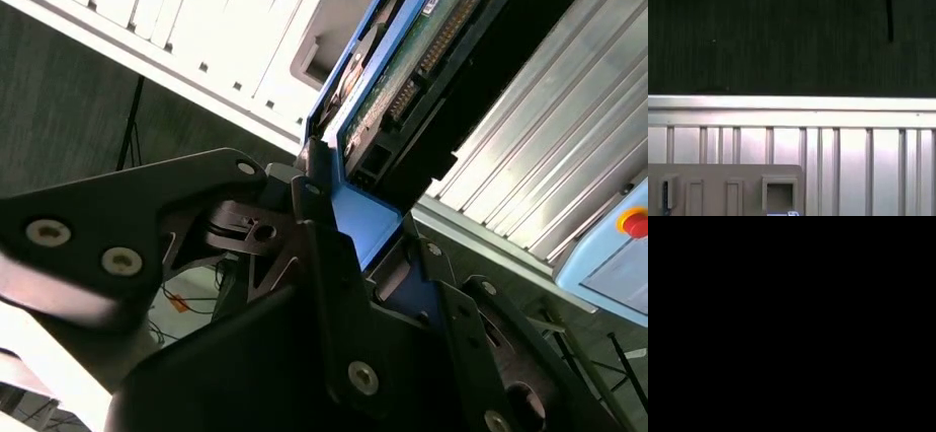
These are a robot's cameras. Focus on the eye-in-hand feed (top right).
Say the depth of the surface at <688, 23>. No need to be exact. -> 124 centimetres
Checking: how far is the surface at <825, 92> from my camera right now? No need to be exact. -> 122 centimetres
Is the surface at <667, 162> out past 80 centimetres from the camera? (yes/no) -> No
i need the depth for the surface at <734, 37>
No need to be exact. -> 123 centimetres
